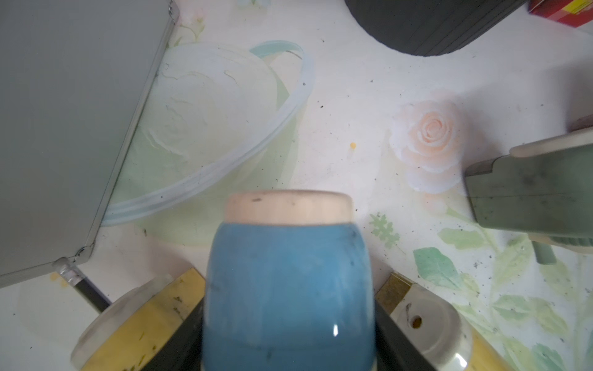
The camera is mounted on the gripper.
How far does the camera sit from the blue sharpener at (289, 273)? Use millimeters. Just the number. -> 58
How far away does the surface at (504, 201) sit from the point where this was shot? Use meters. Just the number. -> 0.176
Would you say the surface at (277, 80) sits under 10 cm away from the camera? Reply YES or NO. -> NO.
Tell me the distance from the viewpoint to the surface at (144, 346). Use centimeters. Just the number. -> 11.3
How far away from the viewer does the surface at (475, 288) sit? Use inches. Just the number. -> 8.0
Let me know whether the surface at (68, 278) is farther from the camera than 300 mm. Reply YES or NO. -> NO.
